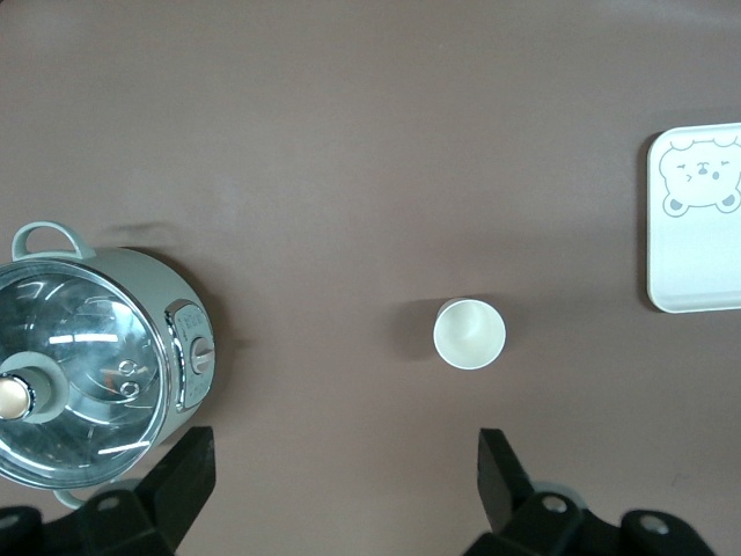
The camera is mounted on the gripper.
How wide does the hand have to open to take the cup at (469, 333), in inches?
Maybe 3.1 inches.
how far away is the tray at (692, 161) from the camera in this shot
I need it in inches.
Close to 20.9 inches.
Estimate how far from the lens the cup at (469, 333) is. I need it in inches.
It's 21.6 inches away.
